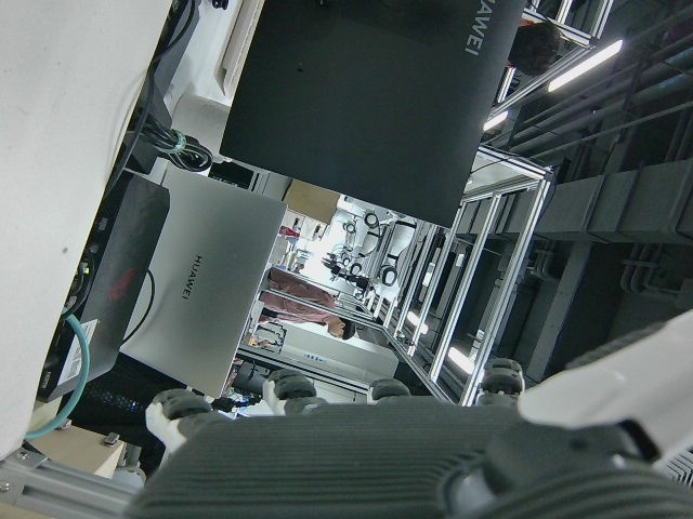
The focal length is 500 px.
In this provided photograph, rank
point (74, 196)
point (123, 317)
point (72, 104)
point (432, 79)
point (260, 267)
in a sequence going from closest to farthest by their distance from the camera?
1. point (72, 104)
2. point (74, 196)
3. point (432, 79)
4. point (123, 317)
5. point (260, 267)

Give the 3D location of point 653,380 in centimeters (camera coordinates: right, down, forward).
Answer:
(5.2, 2.0, 8.5)

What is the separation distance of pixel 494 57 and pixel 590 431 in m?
0.63

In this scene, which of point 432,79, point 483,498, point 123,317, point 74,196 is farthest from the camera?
point 123,317

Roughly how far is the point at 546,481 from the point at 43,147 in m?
0.35

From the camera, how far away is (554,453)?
7.6 cm

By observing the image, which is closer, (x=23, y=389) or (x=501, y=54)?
(x=23, y=389)

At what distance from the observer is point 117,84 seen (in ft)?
1.25

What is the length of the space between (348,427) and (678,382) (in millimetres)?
58

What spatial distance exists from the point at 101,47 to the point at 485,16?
46.7 centimetres

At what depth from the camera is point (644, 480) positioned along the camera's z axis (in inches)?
2.70

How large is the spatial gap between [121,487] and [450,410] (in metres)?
0.42

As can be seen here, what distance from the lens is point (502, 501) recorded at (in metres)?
0.07

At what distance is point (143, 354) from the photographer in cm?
80.1

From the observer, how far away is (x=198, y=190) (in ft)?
2.56

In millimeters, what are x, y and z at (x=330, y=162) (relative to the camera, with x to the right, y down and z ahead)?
(-22, -126, 631)

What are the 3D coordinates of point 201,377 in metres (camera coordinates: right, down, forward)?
(-0.221, 0.174, 0.760)

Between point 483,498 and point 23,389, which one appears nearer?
point 483,498

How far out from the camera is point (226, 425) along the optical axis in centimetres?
9.7

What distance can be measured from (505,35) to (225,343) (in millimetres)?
568

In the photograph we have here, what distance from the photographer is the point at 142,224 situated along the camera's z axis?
0.62m

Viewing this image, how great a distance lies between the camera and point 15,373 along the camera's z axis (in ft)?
1.25

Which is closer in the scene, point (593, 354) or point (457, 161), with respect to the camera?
point (593, 354)
